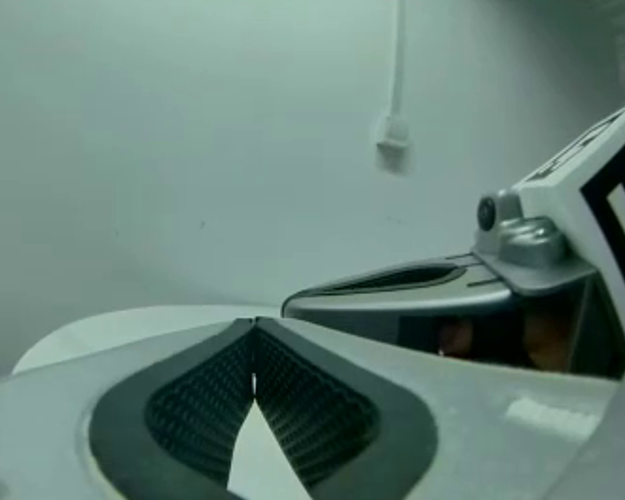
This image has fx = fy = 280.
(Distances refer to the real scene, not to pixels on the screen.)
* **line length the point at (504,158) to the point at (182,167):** 47in
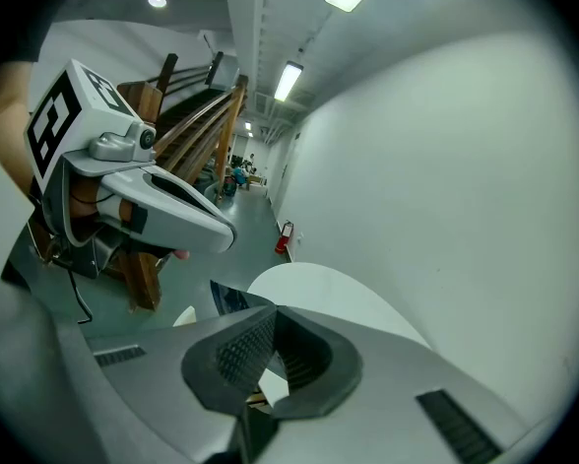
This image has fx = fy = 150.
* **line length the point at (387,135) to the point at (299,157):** 74in
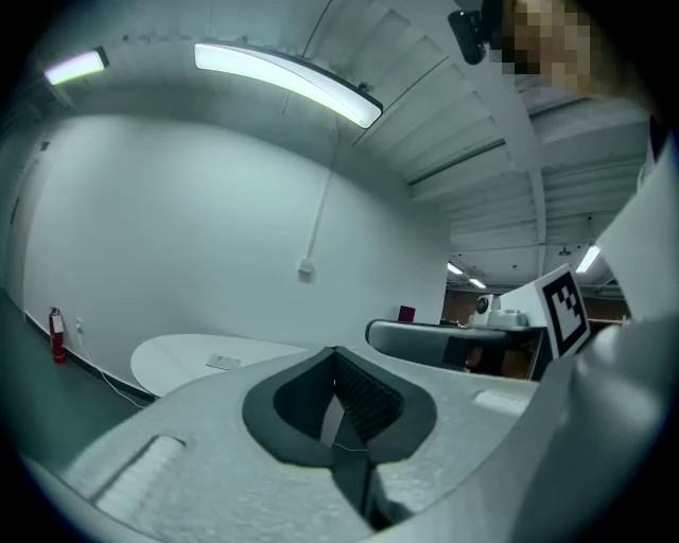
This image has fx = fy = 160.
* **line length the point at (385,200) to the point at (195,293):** 70in
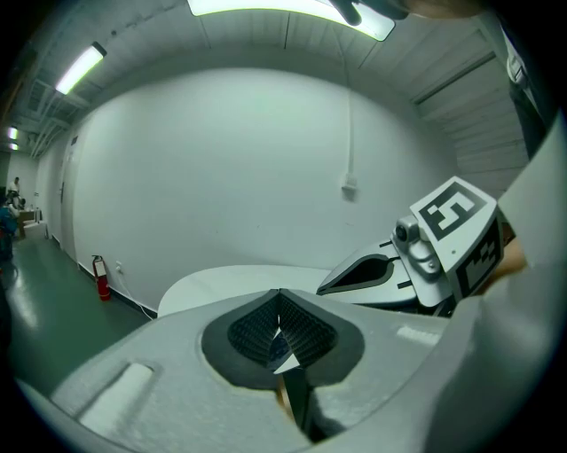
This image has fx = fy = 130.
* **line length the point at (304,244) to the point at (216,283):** 21in
